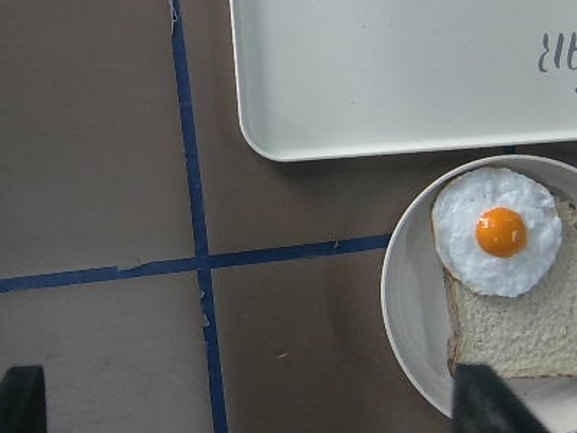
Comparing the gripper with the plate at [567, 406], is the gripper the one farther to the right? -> no
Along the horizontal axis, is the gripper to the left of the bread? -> yes
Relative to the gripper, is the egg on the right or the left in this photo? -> right
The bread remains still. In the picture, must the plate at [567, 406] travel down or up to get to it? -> up
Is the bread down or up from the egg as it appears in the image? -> down
